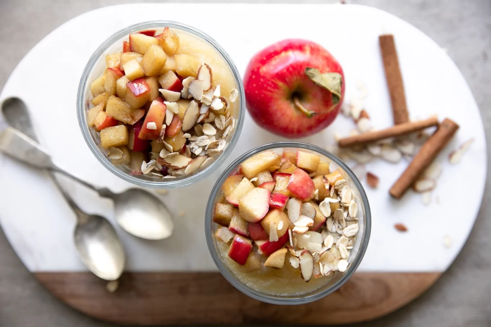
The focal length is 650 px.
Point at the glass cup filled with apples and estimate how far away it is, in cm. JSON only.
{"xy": [161, 105], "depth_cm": 39.2}
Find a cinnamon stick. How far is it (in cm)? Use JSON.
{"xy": [388, 133], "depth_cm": 47.2}
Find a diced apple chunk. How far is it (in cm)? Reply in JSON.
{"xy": [260, 163], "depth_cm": 40.6}
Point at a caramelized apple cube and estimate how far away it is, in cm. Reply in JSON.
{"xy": [153, 122], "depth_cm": 38.8}
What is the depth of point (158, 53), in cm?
38.7
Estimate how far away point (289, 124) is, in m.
0.440
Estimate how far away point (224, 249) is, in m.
0.410
